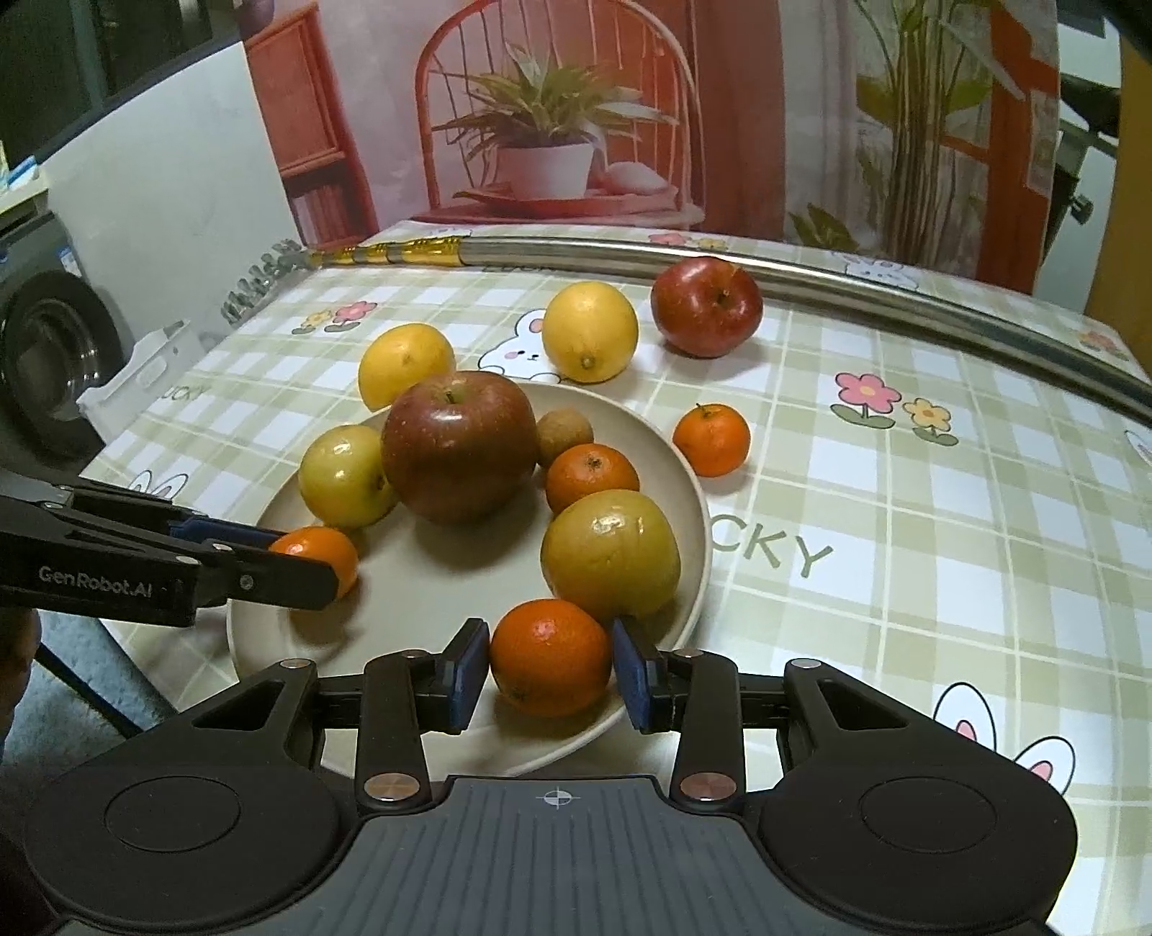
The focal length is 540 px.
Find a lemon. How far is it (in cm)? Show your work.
Location: (590, 330)
Edge pixels: (541, 332), (639, 332)
Size in pixels = 639 - 541 = 98 px
Real size ≈ 5.3 cm
Depth = focal length · real size / size in pixels = 540 · 5.3 / 98 = 29.2 cm
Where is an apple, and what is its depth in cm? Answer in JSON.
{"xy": [705, 300], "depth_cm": 27.9}
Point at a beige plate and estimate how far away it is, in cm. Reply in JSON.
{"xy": [425, 577], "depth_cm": 21.8}
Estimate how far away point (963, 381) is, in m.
0.272
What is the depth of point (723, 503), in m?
0.233
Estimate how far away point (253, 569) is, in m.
0.154
